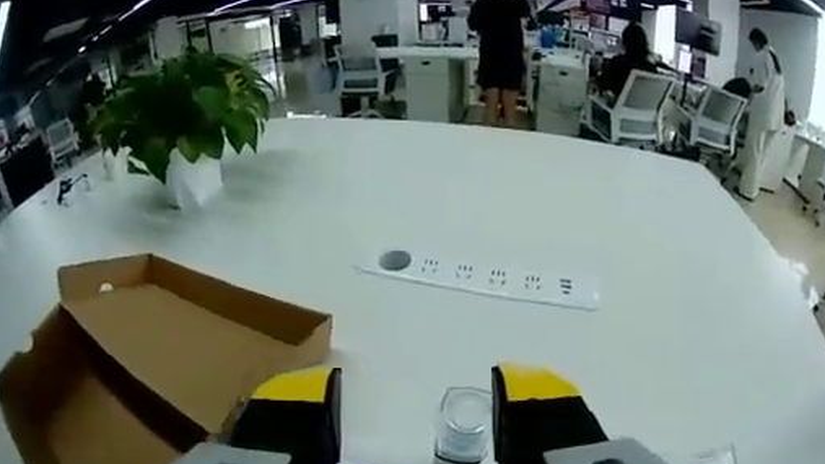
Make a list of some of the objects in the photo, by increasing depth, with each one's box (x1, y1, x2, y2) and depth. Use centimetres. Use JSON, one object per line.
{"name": "white power strip", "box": [356, 249, 600, 311], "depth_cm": 39.2}
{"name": "green potted plant", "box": [91, 50, 273, 208], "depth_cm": 45.4}
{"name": "white office chair", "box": [581, 70, 679, 147], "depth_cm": 190.7}
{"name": "white office chair", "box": [337, 46, 389, 117], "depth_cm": 307.0}

